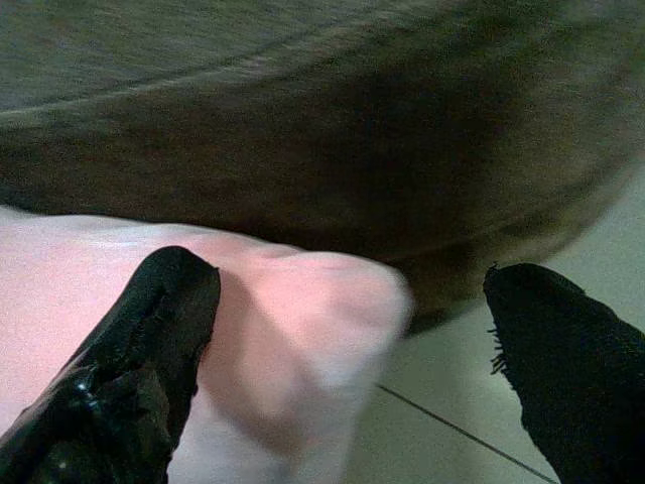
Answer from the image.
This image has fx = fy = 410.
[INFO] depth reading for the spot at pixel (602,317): 7 centimeters.
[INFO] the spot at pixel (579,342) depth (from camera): 7 centimeters.
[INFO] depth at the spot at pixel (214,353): 11 centimeters.
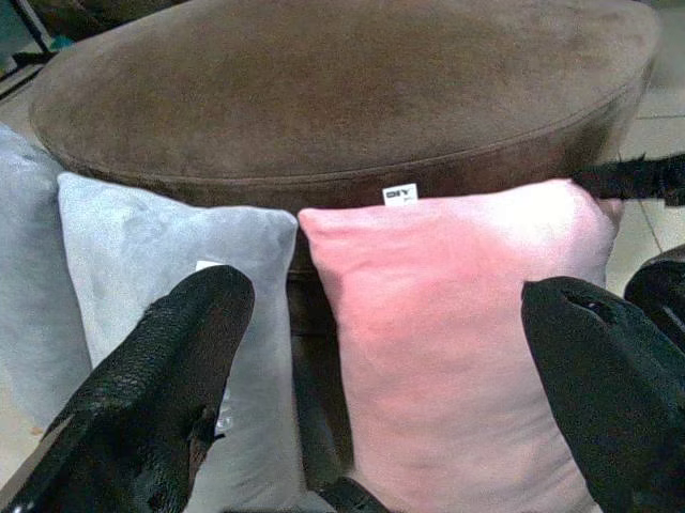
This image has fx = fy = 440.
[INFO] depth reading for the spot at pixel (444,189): 39 centimeters.
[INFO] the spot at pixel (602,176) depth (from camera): 35 centimeters.
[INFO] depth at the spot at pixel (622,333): 7 centimeters.
